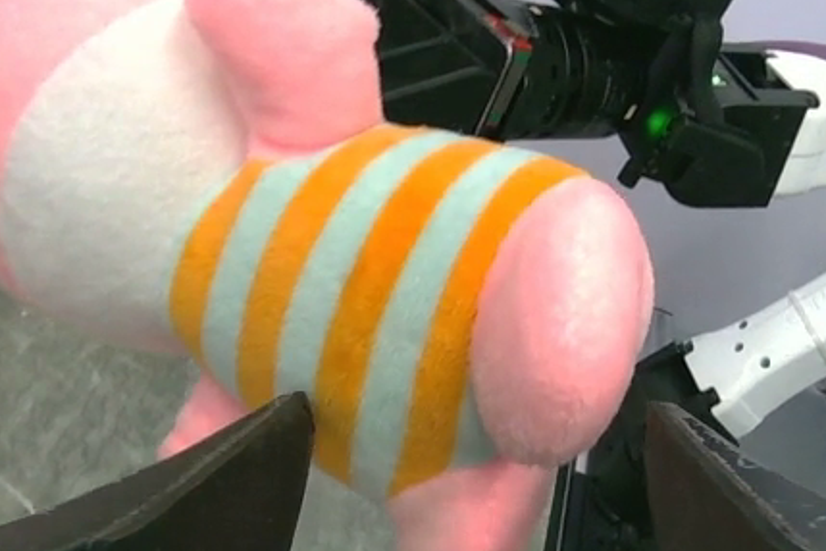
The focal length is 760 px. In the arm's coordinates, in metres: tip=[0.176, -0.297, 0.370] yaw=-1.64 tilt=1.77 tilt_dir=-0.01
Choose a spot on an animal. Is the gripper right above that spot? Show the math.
Animal: at (172, 162)
Where the gripper would land: (475, 416)
Gap right in the image ≈ -0.068 m
Gap up in the image ≈ 0.021 m
Image right, in the arm's axes = (cos(yaw), sin(yaw)) = (cos(-1.64), sin(-1.64)) = (-0.069, -0.998)
Image up, in the arm's axes = (-sin(yaw), cos(yaw)) = (0.998, -0.069)
Move = gap right × image right + gap up × image up = -0.068 × (-0.069, -0.998) + 0.021 × (0.998, -0.069) = (0.026, 0.066) m
Goal = tip + move = (0.176, -0.297) + (0.026, 0.066) = (0.202, -0.231) m
Length of the move = √(0.026² + 0.066²) = 0.071 m
Lined up (within 0.02 m)? 0.071 ≥ 0.02, so no
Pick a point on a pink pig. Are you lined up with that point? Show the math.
Pink pig: at (116, 60)
Where the gripper would land: (475, 416)
Gap right in the image ≈ -0.080 m
Gap up in the image ≈ 0.030 m
Image right, in the arm's axes = (cos(yaw), sin(yaw)) = (cos(-1.64), sin(-1.64)) = (-0.069, -0.998)
Image up, in the arm's axes = (-sin(yaw), cos(yaw)) = (0.998, -0.069)
Move = gap right × image right + gap up × image up = -0.080 × (-0.069, -0.998) + 0.030 × (0.998, -0.069) = (0.035, 0.078) m
Goal = tip + move = (0.176, -0.297) + (0.035, 0.078) = (0.211, -0.219) m
Length of the move = √(0.035² + 0.078²) = 0.085 m
Lined up (within 0.02 m)? 0.085 ≥ 0.02, so no
